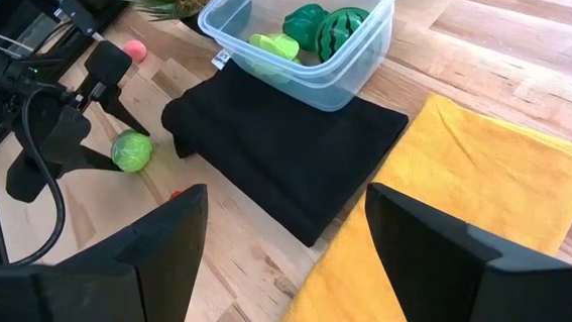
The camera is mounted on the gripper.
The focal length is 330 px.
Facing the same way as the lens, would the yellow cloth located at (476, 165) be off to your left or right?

Right

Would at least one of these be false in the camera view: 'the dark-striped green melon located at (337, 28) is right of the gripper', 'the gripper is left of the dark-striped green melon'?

No

